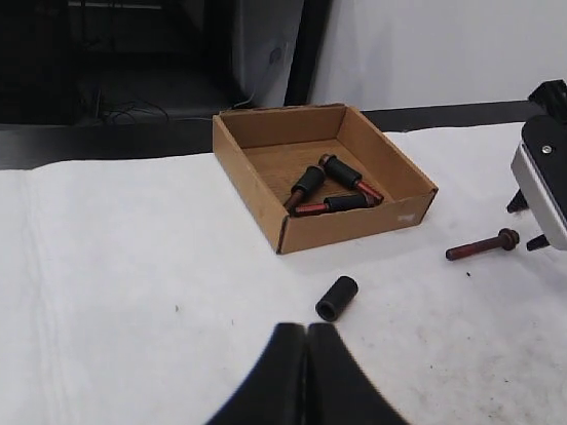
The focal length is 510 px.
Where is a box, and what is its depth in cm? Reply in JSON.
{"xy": [265, 148], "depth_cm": 51.3}
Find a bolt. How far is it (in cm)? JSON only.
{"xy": [507, 238], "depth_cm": 45.5}
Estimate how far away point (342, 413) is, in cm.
7.9
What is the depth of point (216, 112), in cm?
200.7
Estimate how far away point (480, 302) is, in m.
0.40
